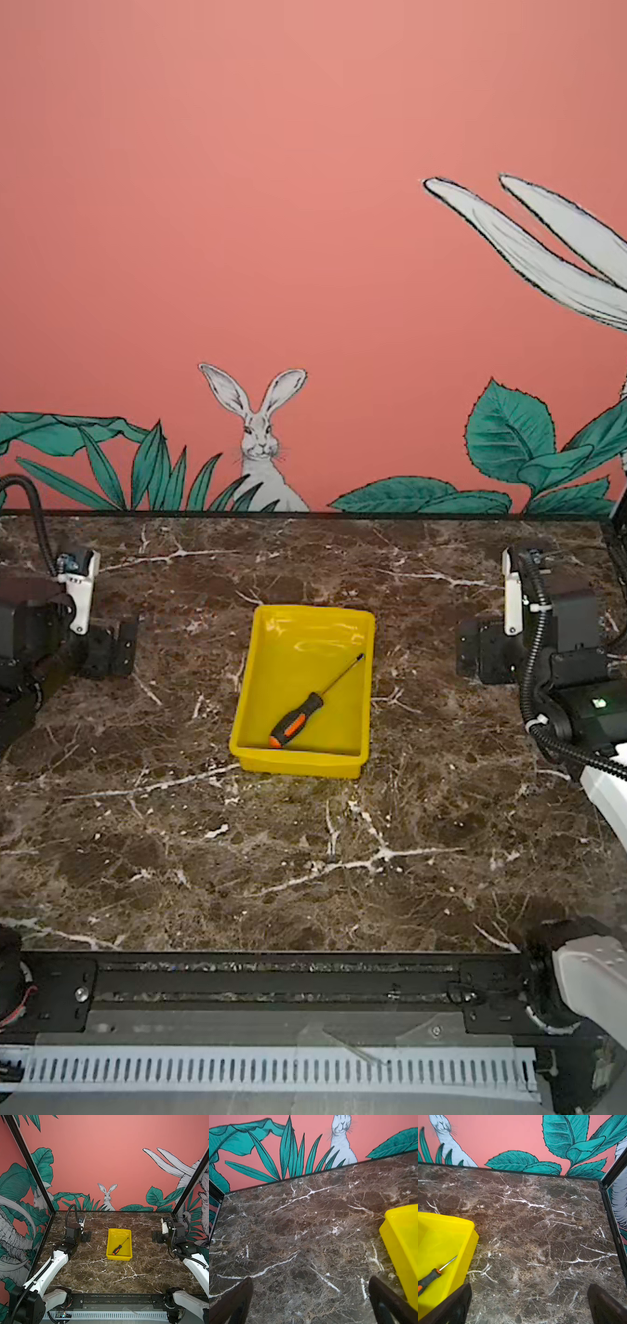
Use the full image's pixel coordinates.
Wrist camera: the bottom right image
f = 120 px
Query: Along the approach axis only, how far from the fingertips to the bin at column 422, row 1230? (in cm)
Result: Around 22.2 centimeters forward.
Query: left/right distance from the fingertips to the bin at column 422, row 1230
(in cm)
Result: Approximately 29.2 centimeters left.
